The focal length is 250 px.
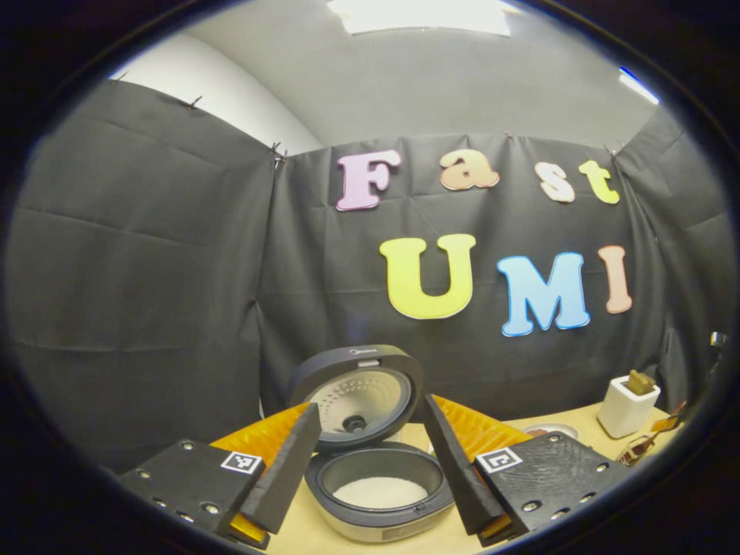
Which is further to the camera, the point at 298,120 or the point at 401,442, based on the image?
the point at 298,120

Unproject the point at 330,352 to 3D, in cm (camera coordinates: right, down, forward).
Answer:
(-6.1, 13.1, 35.9)

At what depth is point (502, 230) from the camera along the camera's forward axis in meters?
0.851

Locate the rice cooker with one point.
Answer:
(378, 477)

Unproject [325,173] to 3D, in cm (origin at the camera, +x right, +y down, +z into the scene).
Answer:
(-23.1, -61.5, 116.8)

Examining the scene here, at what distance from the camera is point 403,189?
40.30 inches

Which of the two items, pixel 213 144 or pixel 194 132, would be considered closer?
pixel 194 132

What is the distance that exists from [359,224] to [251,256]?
53.3 centimetres

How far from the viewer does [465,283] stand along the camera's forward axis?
32.96 inches

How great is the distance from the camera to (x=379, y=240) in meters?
0.991

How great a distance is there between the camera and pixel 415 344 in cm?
85.2

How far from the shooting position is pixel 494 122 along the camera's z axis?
206.4cm

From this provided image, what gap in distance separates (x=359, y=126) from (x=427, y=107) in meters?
0.917

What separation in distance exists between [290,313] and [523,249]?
1004 millimetres

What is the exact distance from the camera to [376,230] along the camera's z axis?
1.006 meters

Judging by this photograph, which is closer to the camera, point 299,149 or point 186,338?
point 186,338

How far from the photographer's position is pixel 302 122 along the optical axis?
2.535m

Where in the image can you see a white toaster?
[625, 408]

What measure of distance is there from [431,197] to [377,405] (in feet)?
2.972
